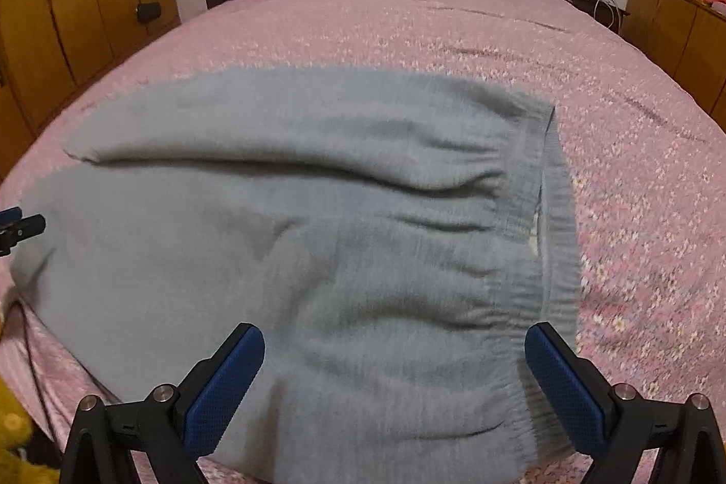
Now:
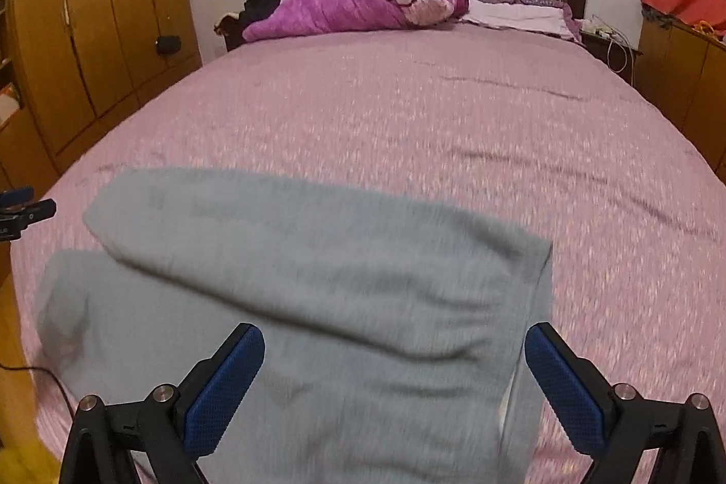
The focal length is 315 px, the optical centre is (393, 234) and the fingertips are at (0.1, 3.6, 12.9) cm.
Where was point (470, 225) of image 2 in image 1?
[468, 90]
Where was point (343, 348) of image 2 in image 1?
[338, 184]
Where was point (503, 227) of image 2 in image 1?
[503, 90]
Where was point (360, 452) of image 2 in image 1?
[362, 291]
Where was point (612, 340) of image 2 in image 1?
[631, 198]
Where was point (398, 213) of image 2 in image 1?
[392, 83]
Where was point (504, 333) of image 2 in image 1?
[518, 169]
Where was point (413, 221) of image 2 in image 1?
[409, 88]
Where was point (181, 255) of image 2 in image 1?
[164, 136]
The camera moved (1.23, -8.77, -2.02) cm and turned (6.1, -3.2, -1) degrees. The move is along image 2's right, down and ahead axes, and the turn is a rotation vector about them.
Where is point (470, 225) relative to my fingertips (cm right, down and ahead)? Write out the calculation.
In image 1: (468, 90)
Lens distortion: too large to triangulate
Depth: about 27.0 cm
Right of the camera = (x - centre x) * depth / focal length = (470 - 393) * 27.0 / 315 = 6.6 cm
Down from the camera = (y - centre y) * depth / focal length = (225 - 234) * 27.0 / 315 = -0.8 cm
From the fingertips = (right, down, depth) - fingertips = (6.6, -0.8, 27.0) - (0.1, 3.6, 12.9) = (6.5, -4.4, 14.1) cm
Between the fingers? no
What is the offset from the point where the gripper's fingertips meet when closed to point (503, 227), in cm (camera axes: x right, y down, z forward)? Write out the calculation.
In image 1: (503, 90)
Lens distortion: too large to triangulate
Depth: about 26.0 cm
Right of the camera: about 9.5 cm
Down from the camera: about -0.6 cm
From the fingertips = (right, down, depth) - fingertips = (9.5, -0.6, 26.0) - (0.1, 3.6, 12.9) = (9.4, -4.2, 13.1) cm
Between the fingers? no
